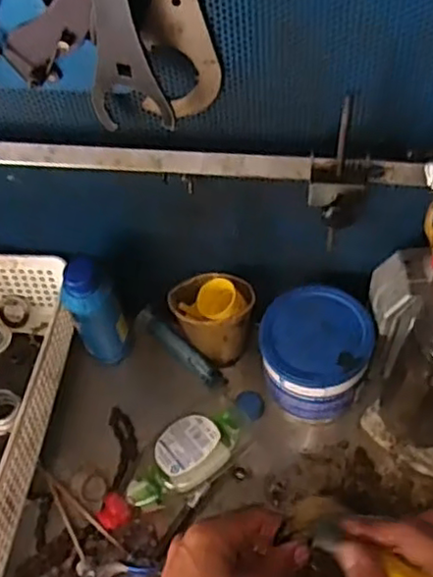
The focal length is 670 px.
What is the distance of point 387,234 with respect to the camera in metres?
0.613

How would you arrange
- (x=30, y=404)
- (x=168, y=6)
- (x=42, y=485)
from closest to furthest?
(x=168, y=6) → (x=30, y=404) → (x=42, y=485)

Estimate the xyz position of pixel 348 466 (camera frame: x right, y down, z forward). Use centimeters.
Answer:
(12.6, 17.1, 63.9)

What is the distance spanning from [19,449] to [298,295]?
0.942ft

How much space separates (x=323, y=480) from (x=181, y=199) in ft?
0.982

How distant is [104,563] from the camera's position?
0.579 meters

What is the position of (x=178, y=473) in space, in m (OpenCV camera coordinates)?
(-0.035, 0.168, 0.606)

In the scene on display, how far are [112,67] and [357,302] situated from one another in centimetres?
31.1

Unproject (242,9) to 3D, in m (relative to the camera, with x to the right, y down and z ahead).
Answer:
(0.017, -0.189, 0.459)

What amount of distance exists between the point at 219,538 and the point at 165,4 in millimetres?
357

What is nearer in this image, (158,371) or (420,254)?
(420,254)

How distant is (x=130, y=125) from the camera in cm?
53.0

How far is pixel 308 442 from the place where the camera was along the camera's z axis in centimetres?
72.1

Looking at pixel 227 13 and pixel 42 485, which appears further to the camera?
pixel 42 485

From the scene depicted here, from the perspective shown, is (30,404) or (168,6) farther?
(30,404)

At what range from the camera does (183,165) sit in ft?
1.732

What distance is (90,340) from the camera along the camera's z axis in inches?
26.93

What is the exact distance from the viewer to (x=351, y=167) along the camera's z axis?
511 mm

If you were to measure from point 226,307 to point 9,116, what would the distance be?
0.258m

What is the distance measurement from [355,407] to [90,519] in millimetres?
278

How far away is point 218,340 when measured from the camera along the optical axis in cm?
65.8

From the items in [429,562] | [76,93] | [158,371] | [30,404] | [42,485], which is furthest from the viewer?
[158,371]

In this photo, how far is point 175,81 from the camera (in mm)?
496
